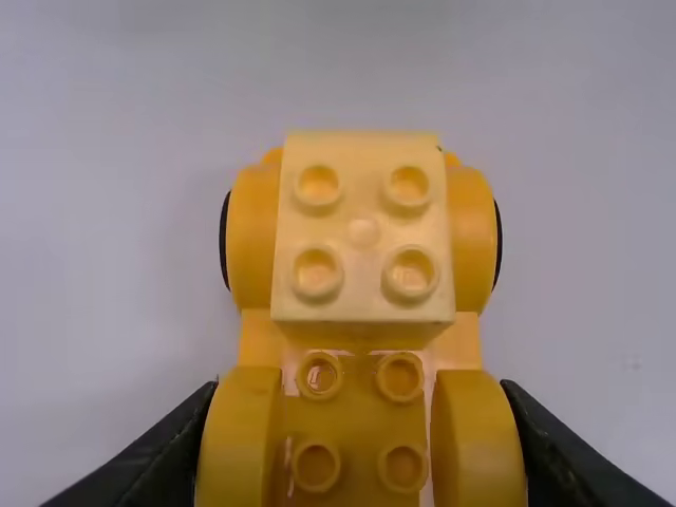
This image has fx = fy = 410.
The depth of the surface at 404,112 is 13 cm.
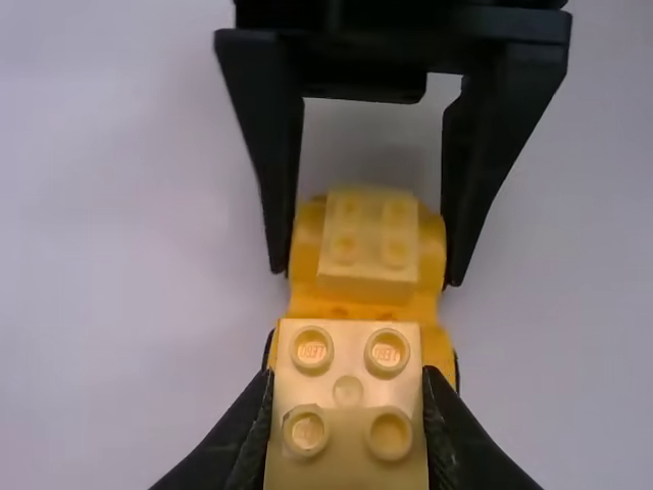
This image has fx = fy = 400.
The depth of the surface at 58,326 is 16 cm.
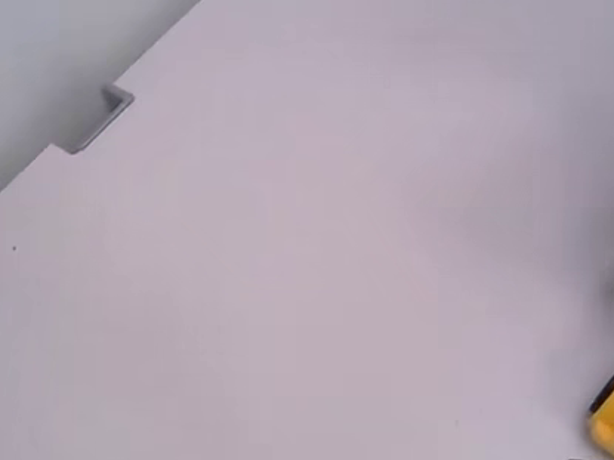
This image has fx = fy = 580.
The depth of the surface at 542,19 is 41 cm.
